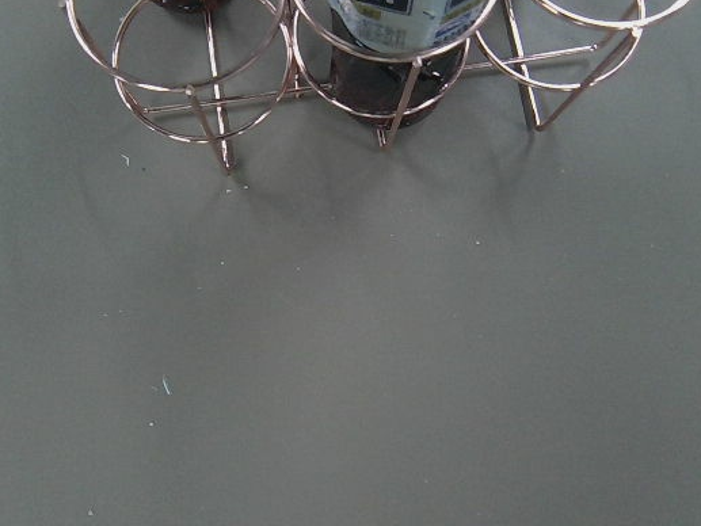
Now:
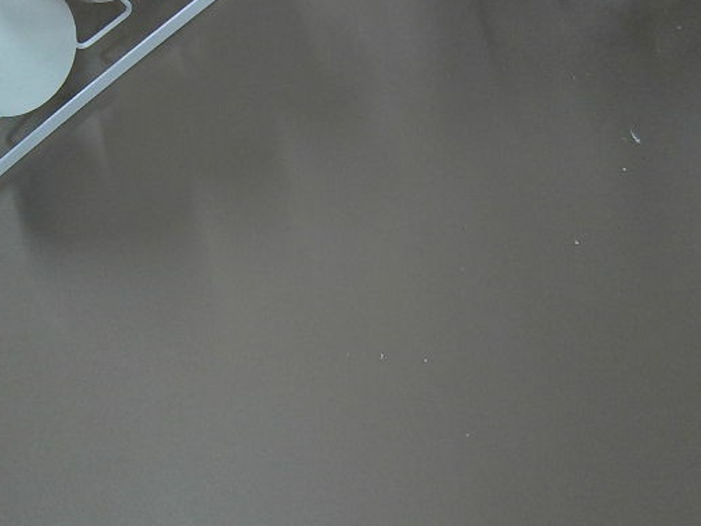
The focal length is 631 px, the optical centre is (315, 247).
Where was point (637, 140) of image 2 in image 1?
[168, 391]
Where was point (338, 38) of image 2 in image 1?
out of view
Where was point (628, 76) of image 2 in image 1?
[164, 316]
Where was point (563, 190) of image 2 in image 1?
[83, 446]
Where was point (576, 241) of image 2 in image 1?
[93, 509]
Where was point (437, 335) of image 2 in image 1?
out of view
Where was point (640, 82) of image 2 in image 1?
[177, 323]
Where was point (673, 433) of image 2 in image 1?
out of view
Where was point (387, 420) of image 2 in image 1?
out of view
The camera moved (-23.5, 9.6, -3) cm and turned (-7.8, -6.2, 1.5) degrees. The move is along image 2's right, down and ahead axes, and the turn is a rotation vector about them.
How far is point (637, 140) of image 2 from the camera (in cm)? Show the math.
Match in image 1: (168, 391)
Lens distortion: small
Without the rotation = (168, 391) rotated by (7.8, 6.2, -1.5) degrees = (243, 304)
Shift in x = 243 - 637 = -394 px
Pixels from centre = 243 - 315 = -72 px
Depth = (focal length * move right - pixels from centre * move ahead) / shift = (631 * (-23.5) - (-72) * (-3)) / (-394) = (-14828.5 - 216) / (-394) = -15044.5 / (-394) = 38.2 cm
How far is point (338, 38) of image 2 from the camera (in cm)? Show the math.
Match in image 1: out of view, so can't triangulate
Estimated depth ~ 40.6 cm
